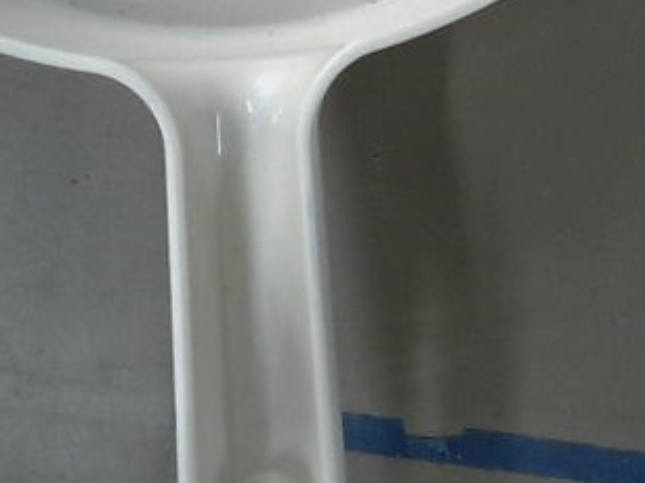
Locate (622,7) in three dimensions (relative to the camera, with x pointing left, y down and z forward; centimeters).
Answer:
(-7.7, -6.0, 24.8)

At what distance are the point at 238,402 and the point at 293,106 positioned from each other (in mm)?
57

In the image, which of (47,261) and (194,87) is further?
(47,261)

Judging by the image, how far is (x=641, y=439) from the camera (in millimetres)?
258

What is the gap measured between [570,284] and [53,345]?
13.6 cm

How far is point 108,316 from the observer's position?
258 mm

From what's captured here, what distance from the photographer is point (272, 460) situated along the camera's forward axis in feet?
0.604

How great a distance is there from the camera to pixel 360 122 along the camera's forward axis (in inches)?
9.92

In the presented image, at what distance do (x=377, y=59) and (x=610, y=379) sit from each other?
10.3 centimetres

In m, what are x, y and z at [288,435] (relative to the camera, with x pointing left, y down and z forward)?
(0.006, 0.036, 0.183)

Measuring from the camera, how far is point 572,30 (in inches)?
9.79

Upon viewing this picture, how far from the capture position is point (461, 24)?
0.249m

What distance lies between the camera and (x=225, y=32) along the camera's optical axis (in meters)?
0.248

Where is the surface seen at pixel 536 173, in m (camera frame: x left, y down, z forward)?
(-0.056, -0.018, 0.252)

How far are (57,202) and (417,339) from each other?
100mm

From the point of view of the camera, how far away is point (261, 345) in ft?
0.604

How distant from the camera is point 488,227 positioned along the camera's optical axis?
0.254m

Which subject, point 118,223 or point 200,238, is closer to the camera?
point 200,238

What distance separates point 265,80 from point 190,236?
3.4 cm

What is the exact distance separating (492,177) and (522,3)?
46 millimetres

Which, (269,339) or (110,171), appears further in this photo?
(110,171)
